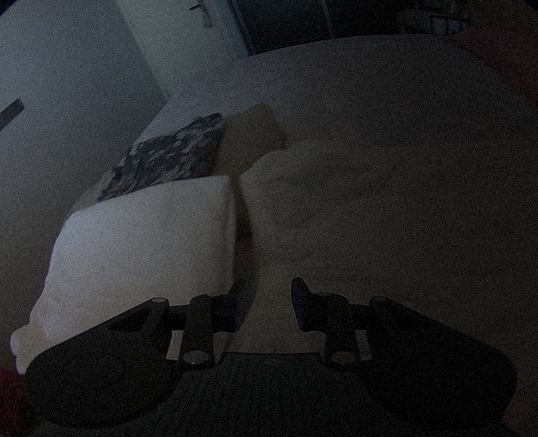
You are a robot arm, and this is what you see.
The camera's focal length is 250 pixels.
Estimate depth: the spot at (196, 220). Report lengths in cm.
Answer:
24
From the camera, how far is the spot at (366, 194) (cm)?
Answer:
34
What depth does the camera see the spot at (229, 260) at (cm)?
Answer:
24
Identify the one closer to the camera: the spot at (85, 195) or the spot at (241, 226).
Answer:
spot at (241, 226)
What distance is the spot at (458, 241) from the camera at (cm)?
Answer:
25
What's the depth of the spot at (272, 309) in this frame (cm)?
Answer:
27
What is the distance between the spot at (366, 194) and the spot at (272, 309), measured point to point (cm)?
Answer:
20
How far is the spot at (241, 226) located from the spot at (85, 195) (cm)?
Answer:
42
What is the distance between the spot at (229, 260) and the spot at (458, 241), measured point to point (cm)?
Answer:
28
